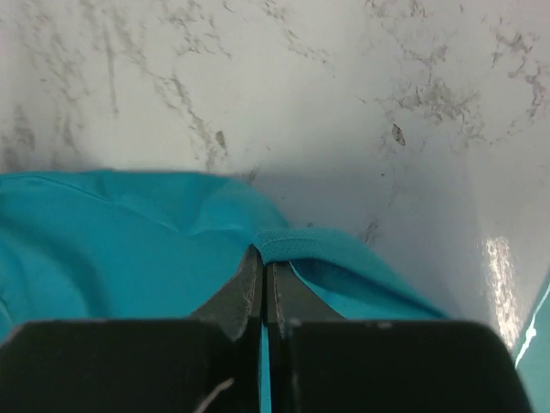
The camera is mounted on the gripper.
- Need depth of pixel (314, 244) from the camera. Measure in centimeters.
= 15.3
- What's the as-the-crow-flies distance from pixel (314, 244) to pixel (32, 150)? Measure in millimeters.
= 370
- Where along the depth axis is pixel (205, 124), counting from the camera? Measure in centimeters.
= 27.7
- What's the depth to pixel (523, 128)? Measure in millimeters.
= 186
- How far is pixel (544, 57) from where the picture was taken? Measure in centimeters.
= 18.1
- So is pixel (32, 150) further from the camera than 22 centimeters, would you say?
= yes
